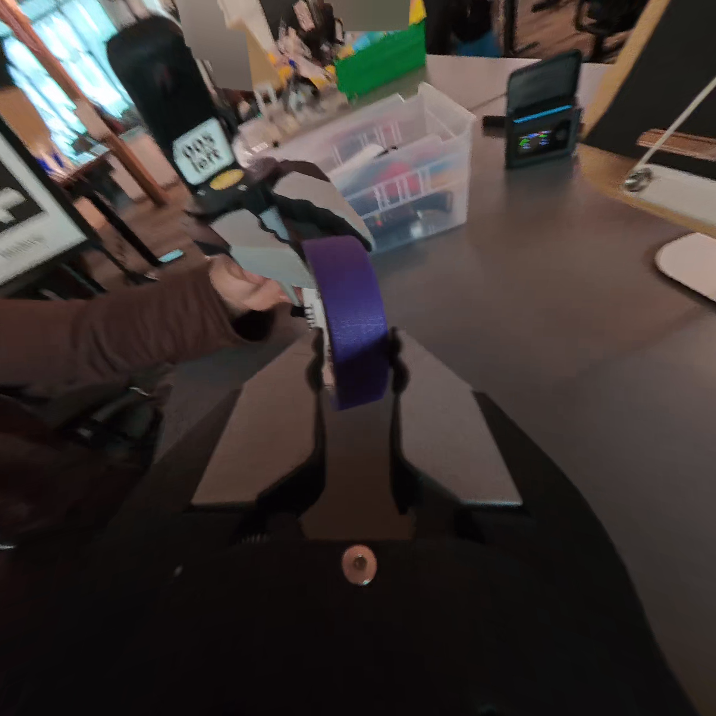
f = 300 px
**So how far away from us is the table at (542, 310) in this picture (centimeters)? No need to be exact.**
The depth is 24 cm.

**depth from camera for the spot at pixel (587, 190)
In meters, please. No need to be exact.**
Around 0.32 m.

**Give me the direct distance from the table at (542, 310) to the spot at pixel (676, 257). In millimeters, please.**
It's about 102 mm.

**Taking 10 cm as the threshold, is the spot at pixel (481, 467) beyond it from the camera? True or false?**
false

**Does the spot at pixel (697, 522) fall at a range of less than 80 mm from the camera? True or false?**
false

